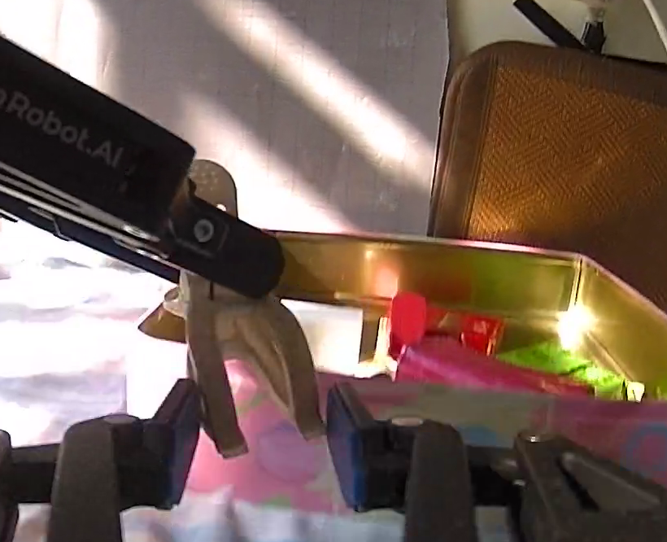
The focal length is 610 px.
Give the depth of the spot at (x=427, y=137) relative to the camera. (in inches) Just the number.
21.0

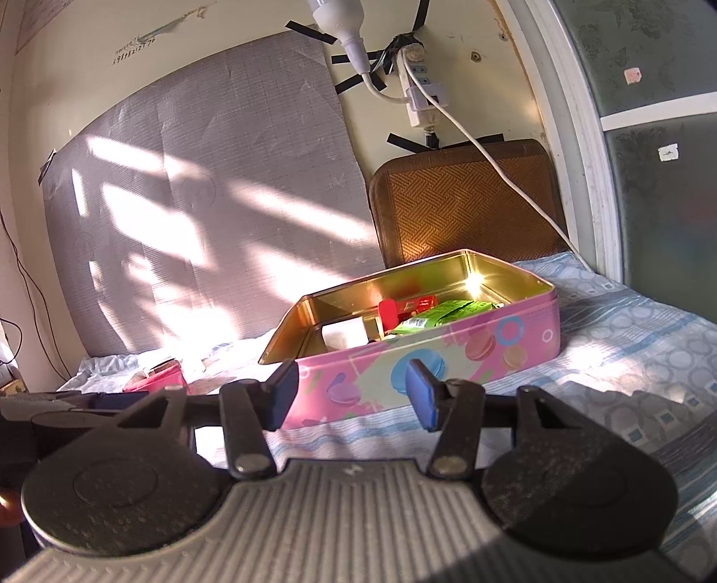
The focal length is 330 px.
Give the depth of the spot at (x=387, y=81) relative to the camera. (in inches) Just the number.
20.8

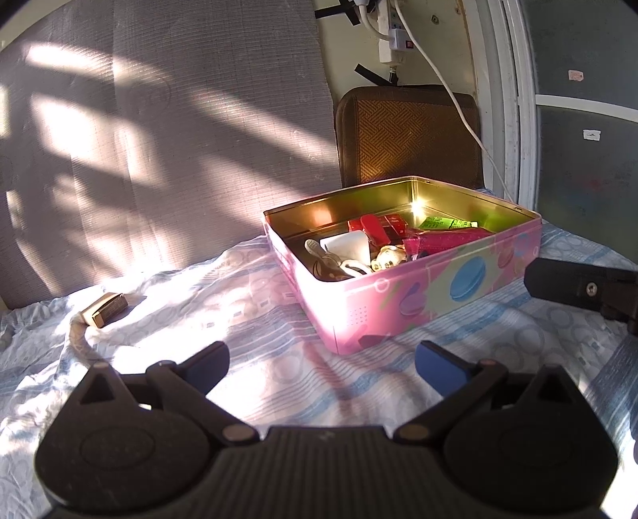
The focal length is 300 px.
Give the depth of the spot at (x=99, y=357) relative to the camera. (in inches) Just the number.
10.9

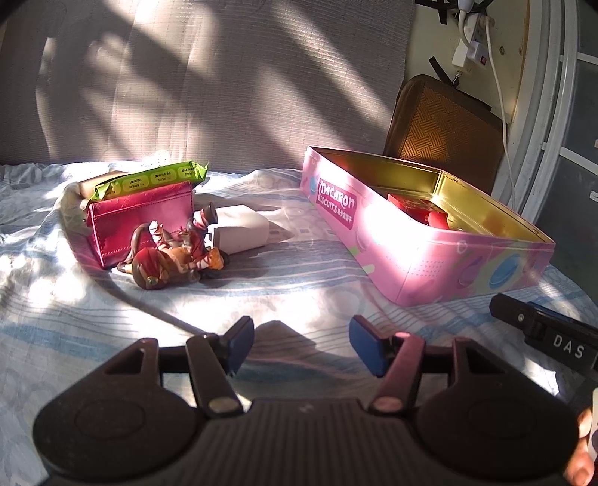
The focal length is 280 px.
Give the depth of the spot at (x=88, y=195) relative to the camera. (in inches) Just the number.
10.5

